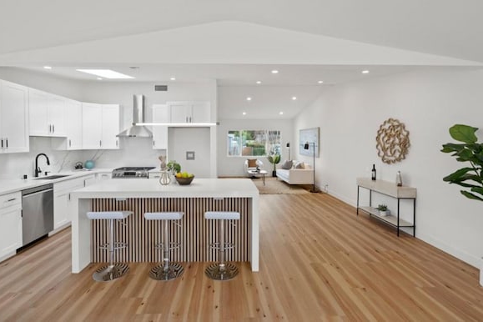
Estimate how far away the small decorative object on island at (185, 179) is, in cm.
363.9
